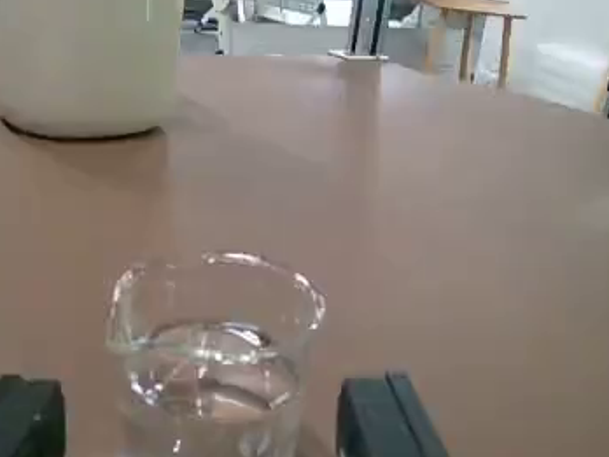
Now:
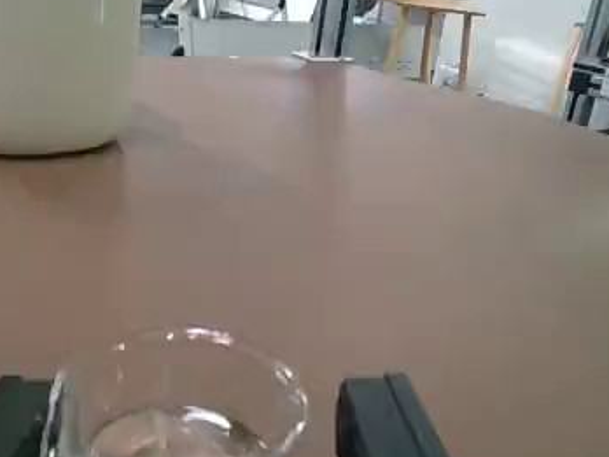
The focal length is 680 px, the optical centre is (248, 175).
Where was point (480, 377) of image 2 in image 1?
[493, 331]
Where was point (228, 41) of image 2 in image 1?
[267, 43]
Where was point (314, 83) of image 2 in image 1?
[349, 79]
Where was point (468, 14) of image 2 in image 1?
[508, 17]
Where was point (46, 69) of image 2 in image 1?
[97, 58]
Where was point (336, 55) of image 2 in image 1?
[372, 53]
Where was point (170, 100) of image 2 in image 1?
[210, 93]
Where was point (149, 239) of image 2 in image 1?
[191, 210]
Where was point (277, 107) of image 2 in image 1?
[312, 100]
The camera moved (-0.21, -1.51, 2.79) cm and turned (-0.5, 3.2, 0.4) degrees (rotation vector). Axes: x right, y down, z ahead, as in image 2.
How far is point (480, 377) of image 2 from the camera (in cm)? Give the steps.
Match in image 1: (493, 331)
Lens distortion: small
Corrected for the turn = (493, 331) rotated by (0.5, -3.2, -0.4) degrees = (452, 320)
Disparity in y = 320 - 377 = -57 px
Pixels from centre = 320 - 175 = 145 px
Depth = (focal length × move down - pixels from centre × move ahead) / disparity = (680 × (-1.51) - 145 × 2.79) / (-57) = (-1026.8 - 404.55) / (-57) = -1431.35 / (-57) = 25.1 cm
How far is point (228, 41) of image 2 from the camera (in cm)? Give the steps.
Match in image 1: (267, 43)
Lens distortion: small
Corrected for the turn = (267, 43) rotated by (0.5, -3.2, -0.4) degrees = (228, 37)
Disparity in y = 37 - 41 = -4 px, too small to triangulate
Depth ≈ 262.8 cm
